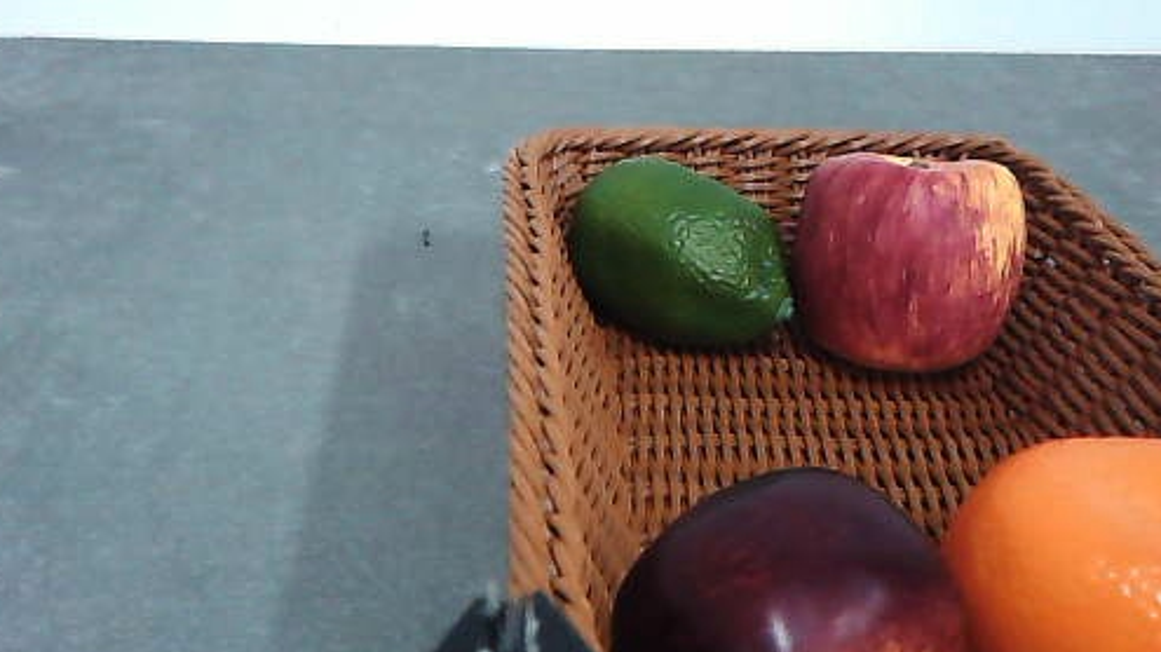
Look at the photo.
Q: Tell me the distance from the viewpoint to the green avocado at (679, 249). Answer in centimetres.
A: 34.6
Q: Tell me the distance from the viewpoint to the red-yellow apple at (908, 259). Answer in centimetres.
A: 32.5
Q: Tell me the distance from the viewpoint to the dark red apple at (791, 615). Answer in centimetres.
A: 19.6
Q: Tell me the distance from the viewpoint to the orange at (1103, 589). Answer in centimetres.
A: 20.6
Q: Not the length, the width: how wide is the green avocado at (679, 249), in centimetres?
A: 5.6
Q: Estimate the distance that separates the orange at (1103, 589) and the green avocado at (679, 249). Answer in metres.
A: 0.174
